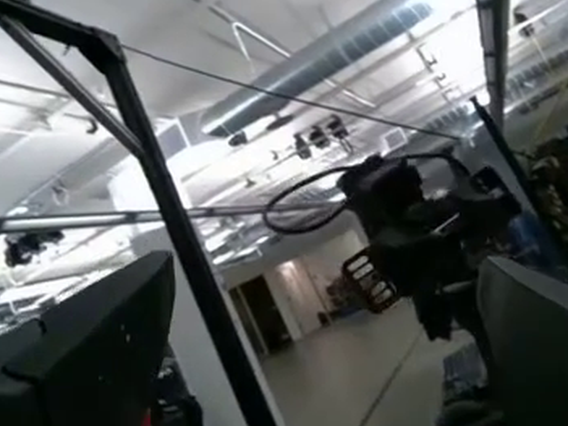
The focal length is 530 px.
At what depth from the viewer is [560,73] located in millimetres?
5266

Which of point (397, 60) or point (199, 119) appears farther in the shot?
point (397, 60)

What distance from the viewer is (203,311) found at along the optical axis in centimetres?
86.8

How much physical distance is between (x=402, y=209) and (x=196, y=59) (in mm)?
3234

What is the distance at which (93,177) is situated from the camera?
3785mm

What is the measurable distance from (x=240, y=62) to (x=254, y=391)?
10.689 feet

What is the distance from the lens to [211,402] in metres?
4.26

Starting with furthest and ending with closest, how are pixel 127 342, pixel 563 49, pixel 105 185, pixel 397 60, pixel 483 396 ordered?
pixel 563 49 > pixel 397 60 > pixel 105 185 > pixel 483 396 > pixel 127 342

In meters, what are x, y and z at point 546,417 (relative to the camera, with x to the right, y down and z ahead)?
(0.042, 0.032, 0.085)

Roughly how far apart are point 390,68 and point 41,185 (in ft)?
10.31

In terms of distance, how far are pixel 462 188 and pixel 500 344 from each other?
42.7 cm

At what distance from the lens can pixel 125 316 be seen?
0.264 ft

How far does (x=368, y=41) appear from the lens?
11.267 ft

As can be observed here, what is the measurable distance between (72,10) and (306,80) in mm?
1554

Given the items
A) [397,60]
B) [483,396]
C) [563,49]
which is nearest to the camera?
[483,396]

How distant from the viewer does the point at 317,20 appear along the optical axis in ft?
12.24

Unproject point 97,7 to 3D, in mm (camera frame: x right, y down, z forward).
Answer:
(-986, -1091, 2716)

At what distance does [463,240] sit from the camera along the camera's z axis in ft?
1.55

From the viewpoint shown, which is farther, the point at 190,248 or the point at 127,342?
the point at 190,248

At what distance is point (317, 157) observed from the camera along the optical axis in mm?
5371

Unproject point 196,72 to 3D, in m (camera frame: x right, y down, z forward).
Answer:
(-0.585, -0.946, 3.475)

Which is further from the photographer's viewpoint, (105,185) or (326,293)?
(326,293)

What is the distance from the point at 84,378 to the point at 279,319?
5348 millimetres
